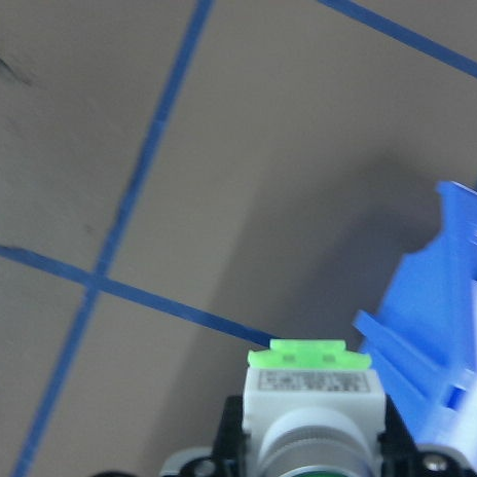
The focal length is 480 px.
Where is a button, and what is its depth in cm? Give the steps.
Position in the image: (312, 411)
Edge pixels: (242, 416), (385, 418)
Size in pixels = √((385 − 242)² + (418 − 416)²) = 143 px
Real size ≈ 4.0 cm
Distance = focal length × real size ÷ size in pixels = 480 × 4.0 ÷ 143 = 13.4 cm
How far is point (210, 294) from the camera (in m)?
0.340
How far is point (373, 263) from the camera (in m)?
0.353
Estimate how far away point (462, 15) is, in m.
0.341
